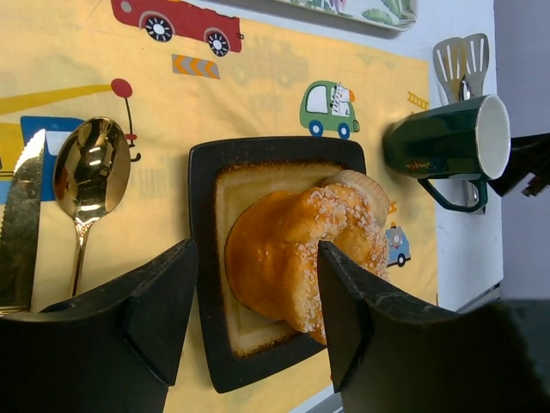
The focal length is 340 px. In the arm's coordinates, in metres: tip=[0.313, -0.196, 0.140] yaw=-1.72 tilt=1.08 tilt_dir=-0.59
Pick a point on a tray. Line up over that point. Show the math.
Tray: pixel (249, 348)
Where the gripper would land: (157, 236)
Offset right in the image ~ 0.075 m
Offset up in the image ~ -0.093 m
Image right, in the arm's axes = (cos(yaw), sin(yaw)) = (cos(-1.72), sin(-1.72)) = (-0.149, -0.989)
Image up, in the arm's axes = (-sin(yaw), cos(yaw)) = (0.989, -0.149)
Move = offset right * image right + offset up * image up = 0.075 * (-0.149, -0.989) + (-0.093) * (0.989, -0.149) = (-0.103, -0.060) m
Target = tip + move = (0.313, -0.196) + (-0.103, -0.060) = (0.210, -0.256) m
Distance to move = sqrt((-0.103)**2 + (-0.060)**2) = 0.119 m
Lined up already (within 0.02 m)? 0.119 >= 0.02, so no
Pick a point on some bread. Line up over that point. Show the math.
Bread: pixel (271, 243)
Where the gripper would land: (157, 236)
Offset right in the image ~ 0.059 m
Offset up in the image ~ -0.003 m
Image right, in the arm's axes = (cos(yaw), sin(yaw)) = (cos(-1.72), sin(-1.72)) = (-0.149, -0.989)
Image up, in the arm's axes = (-sin(yaw), cos(yaw)) = (0.989, -0.149)
Move = offset right * image right + offset up * image up = 0.059 * (-0.149, -0.989) + (-0.003) * (0.989, -0.149) = (-0.012, -0.058) m
Target = tip + move = (0.313, -0.196) + (-0.012, -0.058) = (0.301, -0.254) m
Distance to move = sqrt((-0.012)**2 + (-0.058)**2) = 0.059 m
Lined up already (within 0.02 m)? 0.059 >= 0.02, so no
